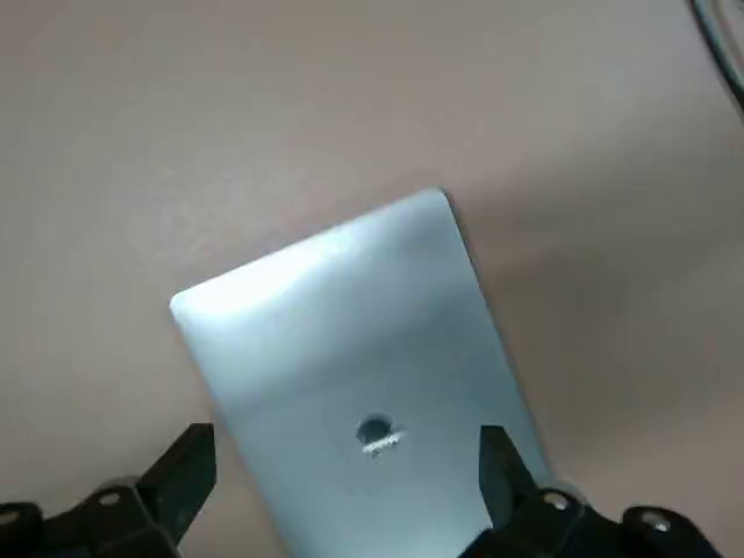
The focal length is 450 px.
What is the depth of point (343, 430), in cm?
34.1
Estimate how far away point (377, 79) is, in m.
0.31
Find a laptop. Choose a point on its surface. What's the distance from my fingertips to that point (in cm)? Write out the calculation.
Where the fingertips would meet: pixel (350, 431), depth: about 15.6 cm
Laptop: pixel (350, 355), depth: about 33.3 cm
Ahead = object depth - fingertip depth = 33.3 - 15.6 = 17.7 cm
Right of the fingertips: about -0.9 cm
Down from the fingertips: about 0.1 cm
Straight-line distance = sqrt(ahead^2 + right^2 + down^2) = sqrt(17.7^2 + (-0.9)^2 + 0.1^2) = 17.7 cm
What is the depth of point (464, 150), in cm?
31.3
